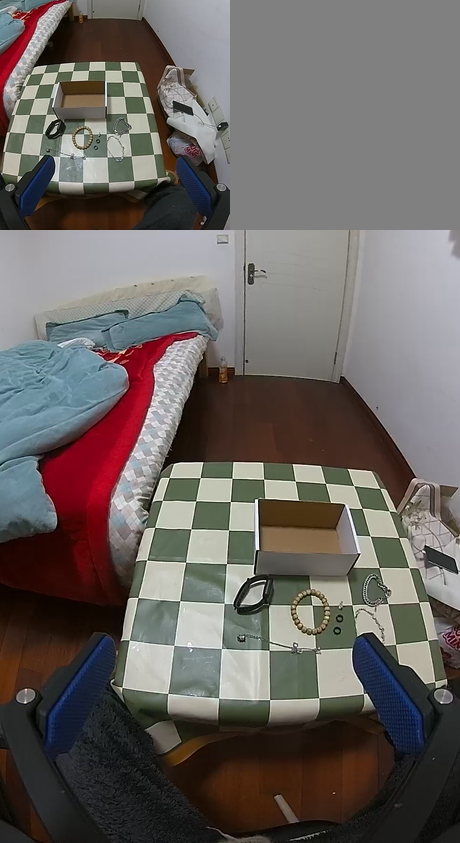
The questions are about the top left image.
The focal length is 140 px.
farther one between the point at [168, 165] and the green-and-white checked cloth located at [140, 166]:
The point at [168, 165]
farther one between the black wristband located at [55, 129] and the point at [44, 46]:
The point at [44, 46]
farther one between the point at [123, 124] and the point at [102, 20]:
The point at [102, 20]
farther one between the point at [203, 128] and the point at [3, 68]:
The point at [203, 128]
the point at [158, 40] distance to camera:
164.9cm
dist the green-and-white checked cloth located at [140, 166] to the black wristband located at [55, 129]:
31.2cm
line length the point at [44, 46] to the point at [168, 165]:
116.9cm
